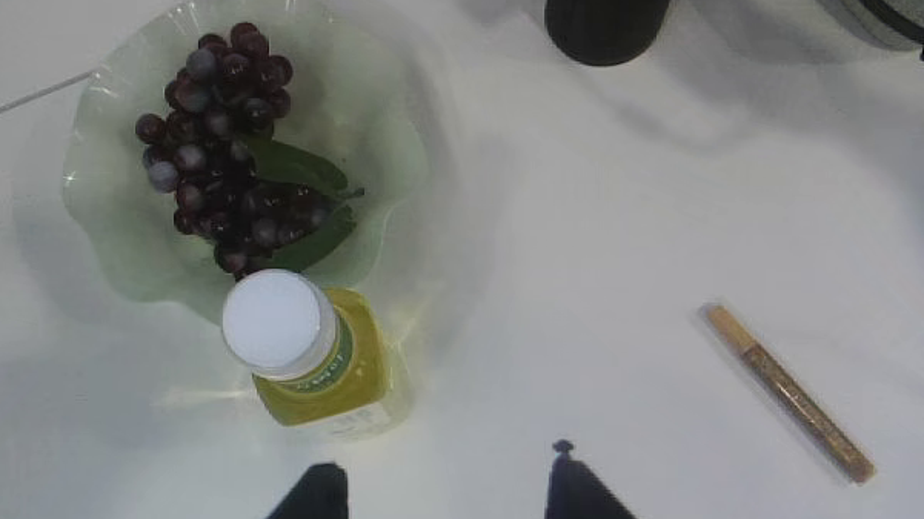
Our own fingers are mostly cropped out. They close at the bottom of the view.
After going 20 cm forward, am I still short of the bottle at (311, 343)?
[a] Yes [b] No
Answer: [b]
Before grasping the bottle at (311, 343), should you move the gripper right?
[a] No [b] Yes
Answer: [a]
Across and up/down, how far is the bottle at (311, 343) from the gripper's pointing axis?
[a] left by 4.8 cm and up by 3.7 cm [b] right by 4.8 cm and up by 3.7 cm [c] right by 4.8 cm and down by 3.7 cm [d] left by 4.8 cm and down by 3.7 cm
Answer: [d]
